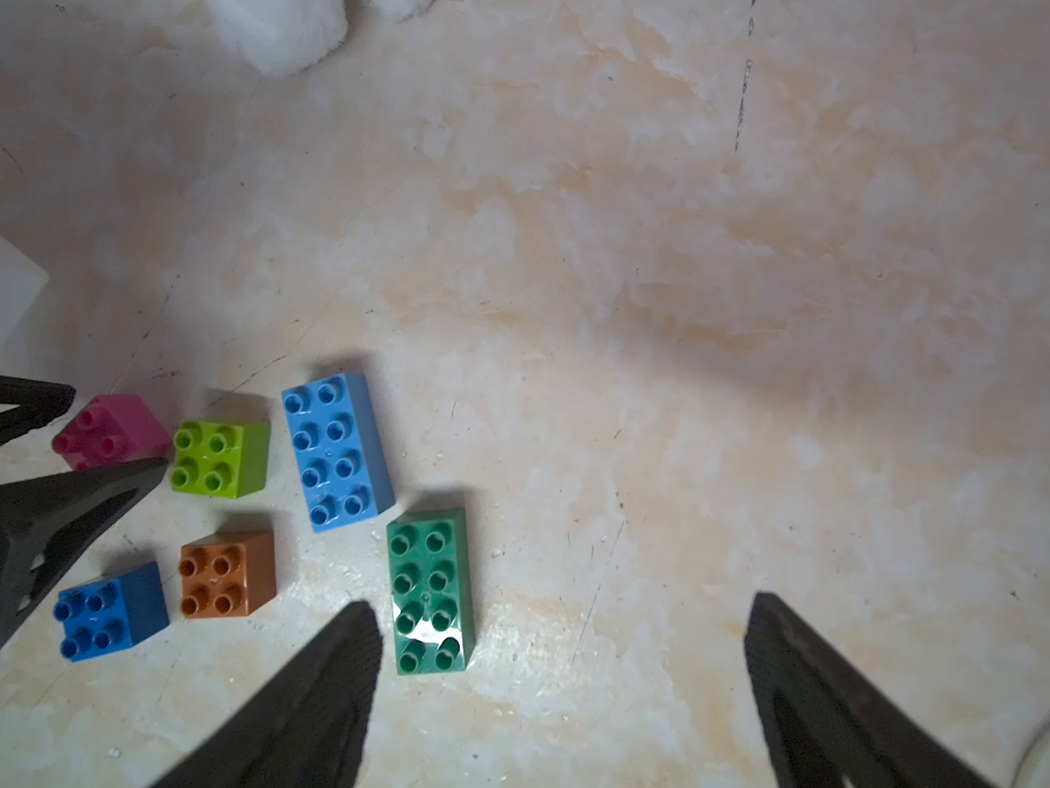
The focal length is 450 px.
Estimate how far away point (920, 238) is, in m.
0.224
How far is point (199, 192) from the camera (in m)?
0.236
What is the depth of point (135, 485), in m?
0.204
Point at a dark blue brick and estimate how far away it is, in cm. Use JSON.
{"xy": [107, 610], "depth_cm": 21.4}
